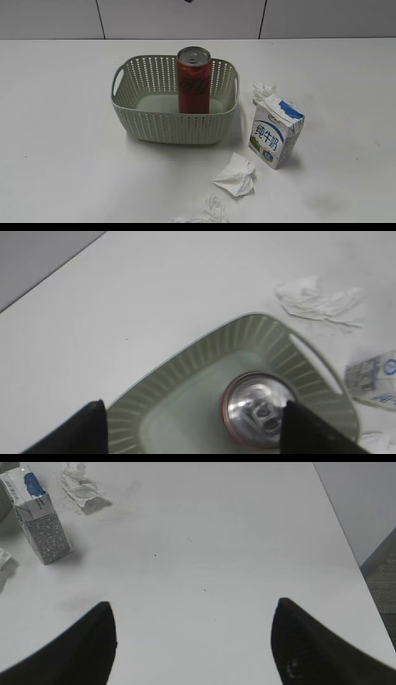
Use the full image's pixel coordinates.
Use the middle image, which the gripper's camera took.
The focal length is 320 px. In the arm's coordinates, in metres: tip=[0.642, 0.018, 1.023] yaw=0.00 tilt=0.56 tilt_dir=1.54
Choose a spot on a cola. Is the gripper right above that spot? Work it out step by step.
Cola: pixel (259, 410)
Going straight down, the gripper lands at: (184, 413)
Offset right in the picture: about 0.065 m
Offset up in the picture: about 0.005 m
Picture right, in the arm's axes = (cos(yaw), sin(yaw)) = (cos(0.00), sin(0.00)) = (1.000, 0.000)
Picture up, in the arm's axes = (-sin(yaw), cos(yaw)) = (0.000, 1.000)
Move = offset right * picture right + offset up * picture up = 0.065 * (1.000, 0.000) + 0.005 * (0.000, 1.000) = (0.065, 0.005) m
Goal = tip + move = (0.642, 0.018) + (0.065, 0.005) = (0.707, 0.023) m
Length of the move = sqrt(0.065^2 + 0.005^2) = 0.065 m
Lined up (within 0.02 m)? 0.065 >= 0.02, so no
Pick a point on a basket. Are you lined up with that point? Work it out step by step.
Basket: pixel (191, 382)
Going straight down, the gripper lands at: (184, 413)
Offset right in the picture: about 0.009 m
Offset up in the picture: about 0.034 m
Picture right, in the arm's axes = (cos(yaw), sin(yaw)) = (cos(0.00), sin(0.00)) = (1.000, 0.000)
Picture up, in the arm's axes = (-sin(yaw), cos(yaw)) = (0.000, 1.000)
Move = offset right * picture right + offset up * picture up = 0.009 * (1.000, 0.000) + 0.034 * (0.000, 1.000) = (0.009, 0.034) m
Goal = tip + move = (0.642, 0.018) + (0.009, 0.034) = (0.651, 0.052) m
Length of the move = sqrt(0.009^2 + 0.034^2) = 0.035 m
Lined up (within 0.02 m)? 0.035 >= 0.02, so no
